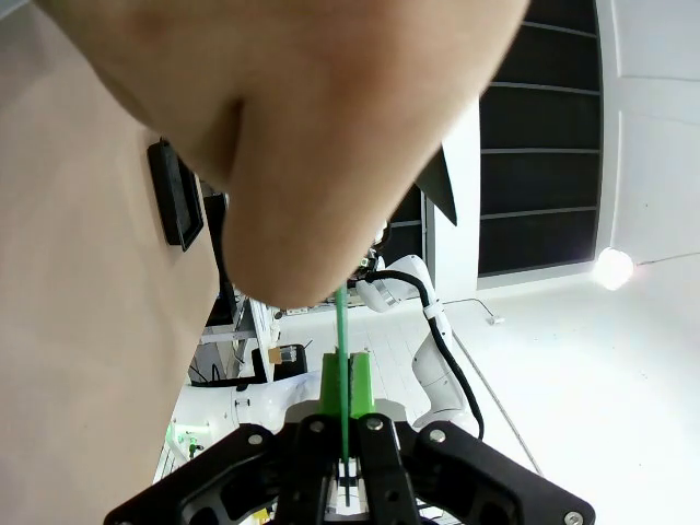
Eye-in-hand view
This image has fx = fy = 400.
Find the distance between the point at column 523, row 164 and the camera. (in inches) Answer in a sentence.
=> The point at column 523, row 164 has a depth from the camera of 194.7in.
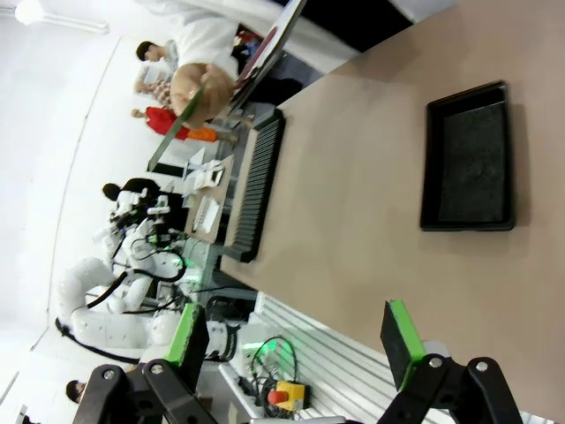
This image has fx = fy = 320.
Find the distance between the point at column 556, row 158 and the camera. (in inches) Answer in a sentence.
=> The point at column 556, row 158 has a depth from the camera of 10.1in.
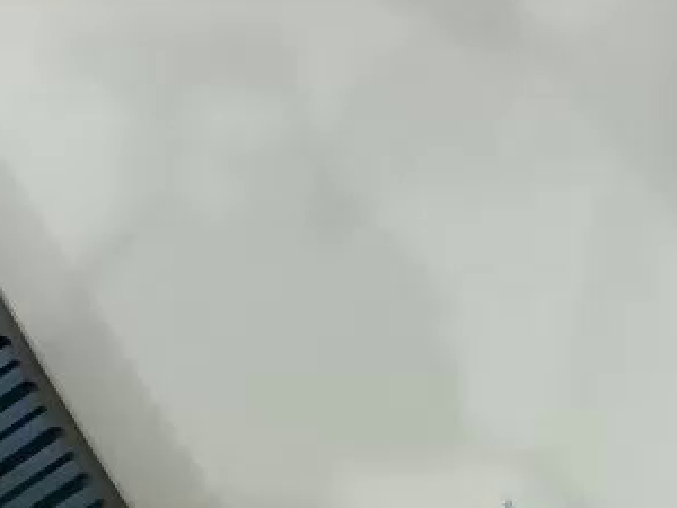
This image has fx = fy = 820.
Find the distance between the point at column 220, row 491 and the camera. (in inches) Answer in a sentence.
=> The point at column 220, row 491 has a depth from the camera of 9.2in.
